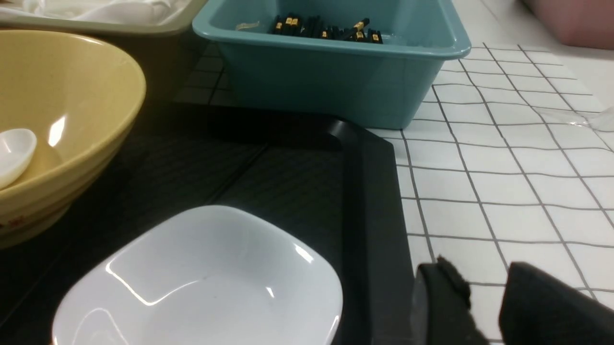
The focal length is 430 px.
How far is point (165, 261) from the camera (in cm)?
25.4
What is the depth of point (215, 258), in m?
0.264
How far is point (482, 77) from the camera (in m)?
0.530
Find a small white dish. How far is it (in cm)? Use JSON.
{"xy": [216, 281], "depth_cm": 25.9}
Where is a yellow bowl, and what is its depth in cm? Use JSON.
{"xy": [71, 78], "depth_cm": 32.8}
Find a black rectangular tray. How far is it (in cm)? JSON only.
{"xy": [299, 168], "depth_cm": 36.2}
